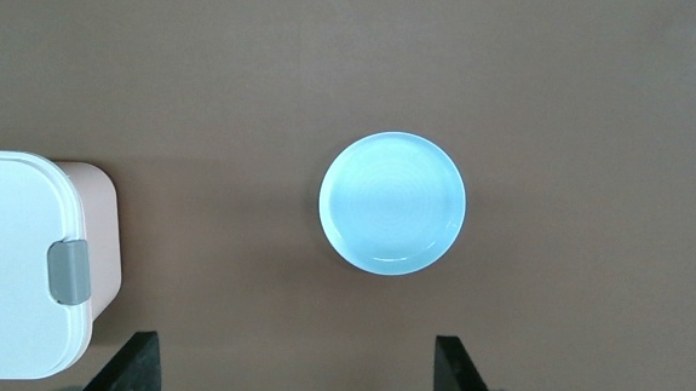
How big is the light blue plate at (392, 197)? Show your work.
True size ≈ 18.2 cm
Opposite edges: (320, 203), (465, 203)
Size in pixels = 465 − 320 = 145 px
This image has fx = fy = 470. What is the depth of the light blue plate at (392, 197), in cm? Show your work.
Depth = focal length × true size / size in pixels = 470 × 18.2 / 145 = 59.0 cm
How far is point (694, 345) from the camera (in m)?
0.630
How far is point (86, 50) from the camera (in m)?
0.586
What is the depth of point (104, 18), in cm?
58.0
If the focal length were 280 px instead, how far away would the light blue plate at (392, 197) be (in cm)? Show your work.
Depth = focal length × true size / size in pixels = 280 × 18.2 / 145 = 35.1 cm
